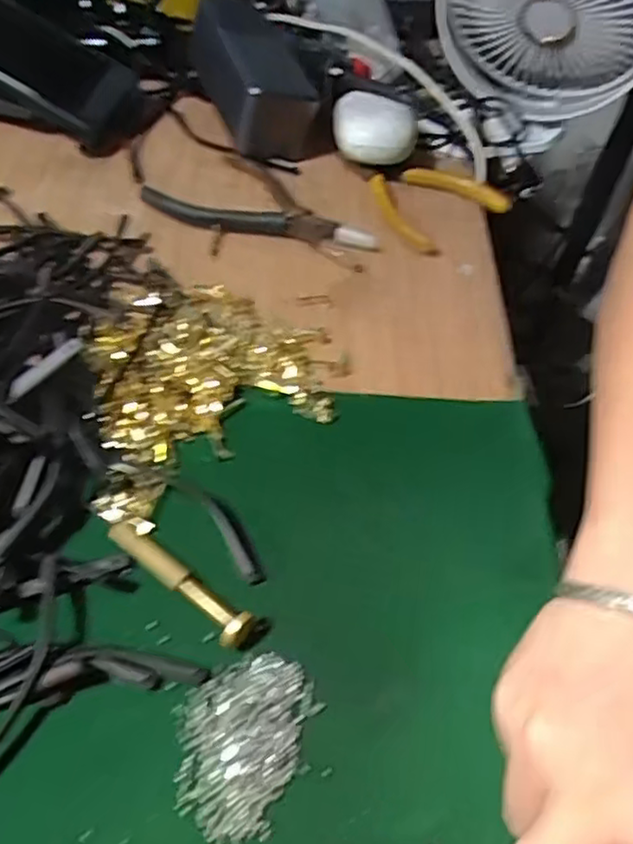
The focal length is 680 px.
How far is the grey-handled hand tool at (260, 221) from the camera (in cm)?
43.8
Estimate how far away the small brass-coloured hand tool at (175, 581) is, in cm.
27.8
